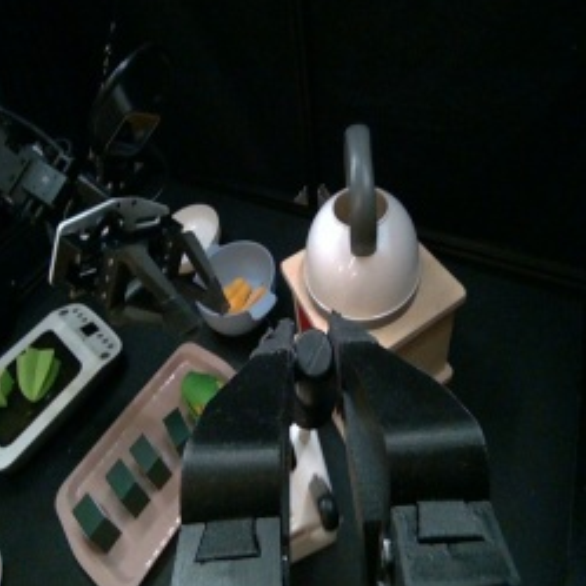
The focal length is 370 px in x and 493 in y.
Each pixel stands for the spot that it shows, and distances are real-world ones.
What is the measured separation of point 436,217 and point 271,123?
0.969ft

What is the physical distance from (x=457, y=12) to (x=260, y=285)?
14.29 inches

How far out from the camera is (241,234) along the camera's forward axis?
0.68 m

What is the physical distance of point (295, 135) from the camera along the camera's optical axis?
2.030 feet

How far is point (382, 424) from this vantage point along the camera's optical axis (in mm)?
79

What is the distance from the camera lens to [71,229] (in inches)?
12.73

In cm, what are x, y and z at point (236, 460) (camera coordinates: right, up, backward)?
(-1.1, -2.5, -7.3)

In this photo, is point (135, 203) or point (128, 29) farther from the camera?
point (128, 29)

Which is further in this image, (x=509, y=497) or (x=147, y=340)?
(x=147, y=340)

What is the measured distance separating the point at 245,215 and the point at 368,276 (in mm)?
417

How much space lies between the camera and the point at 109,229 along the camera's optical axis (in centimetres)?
33.9

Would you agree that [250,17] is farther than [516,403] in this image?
Yes

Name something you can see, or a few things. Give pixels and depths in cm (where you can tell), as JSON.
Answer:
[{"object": "white kettle", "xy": [370, 241], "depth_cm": 32.4}, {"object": "holder", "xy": [307, 497]}]

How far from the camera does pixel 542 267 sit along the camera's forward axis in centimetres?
50.3

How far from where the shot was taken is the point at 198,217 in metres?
0.68

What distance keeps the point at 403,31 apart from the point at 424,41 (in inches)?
1.10

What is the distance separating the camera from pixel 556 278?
492 mm

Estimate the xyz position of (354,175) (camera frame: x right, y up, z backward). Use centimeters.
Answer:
(5.3, 7.6, -32.0)
